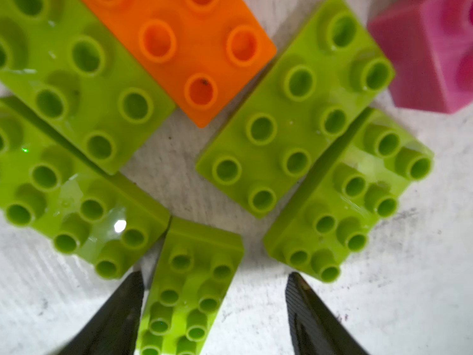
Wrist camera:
Which side would I find the pink brick @ (443, 34) on relative to my fingers, left or right? Reply in plain English.
=> I'm going with right.
Need the left-right offset of the green brick @ (19, 166) wrt the fingertips. Reply in plain English.
=> 6.4 cm to the left to line up with the green brick @ (19, 166).
What is the depth gap between the gripper fingertips and the pink brick @ (443, 34), along the approach direction only? Reply in plain English.
=> 0.5 cm ahead.
Tell the distance of the fingers tips to the lime-green studded plastic brick @ (333, 70). Reply in plain English.
=> About 9.2 cm straight-line.
